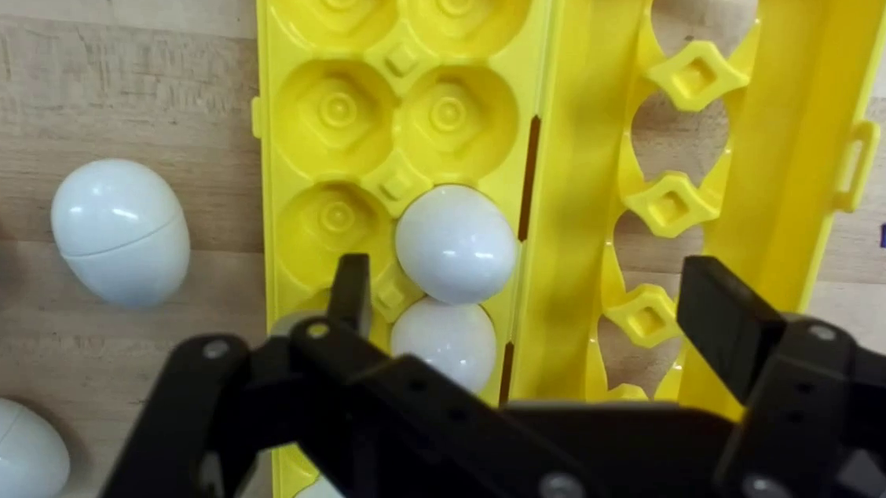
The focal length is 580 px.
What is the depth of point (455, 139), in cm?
25.1
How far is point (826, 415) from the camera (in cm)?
8.6
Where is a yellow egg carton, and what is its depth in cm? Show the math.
Pixel: (427, 47)
Endpoints: (262, 166), (869, 166)
Apparent span = 869 - 262 = 607 px
True span: about 20.4 cm
Distance = focal length * true span / apparent span = 580 * 20.4 / 607 = 19.5 cm
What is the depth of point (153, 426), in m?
0.088
